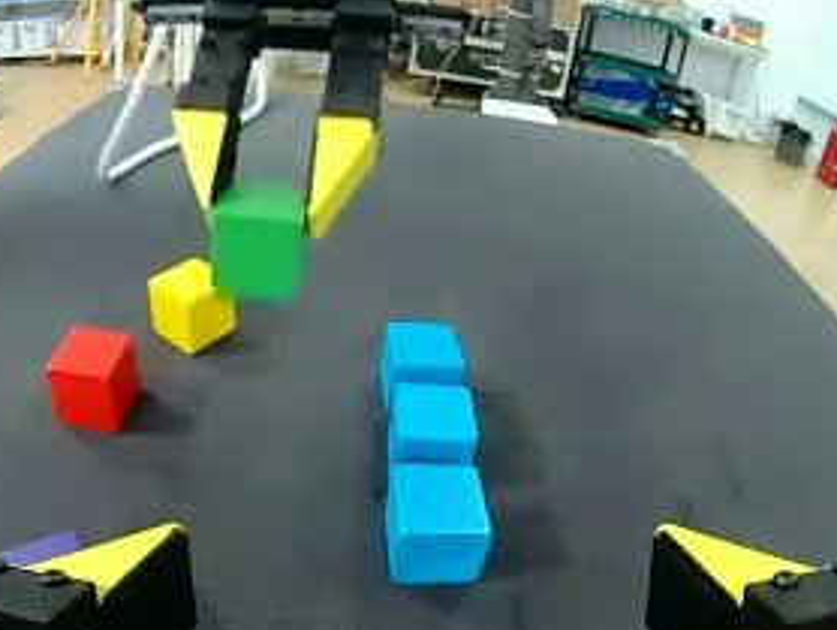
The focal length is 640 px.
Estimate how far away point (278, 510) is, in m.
0.220
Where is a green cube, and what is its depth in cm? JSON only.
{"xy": [260, 215], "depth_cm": 18.9}
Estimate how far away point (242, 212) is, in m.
0.190
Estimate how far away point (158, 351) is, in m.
0.283
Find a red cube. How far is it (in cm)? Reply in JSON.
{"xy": [94, 366], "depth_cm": 22.2}
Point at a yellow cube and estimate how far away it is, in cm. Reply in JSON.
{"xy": [194, 318], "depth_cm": 27.7}
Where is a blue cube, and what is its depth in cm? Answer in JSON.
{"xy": [435, 507], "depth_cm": 19.7}
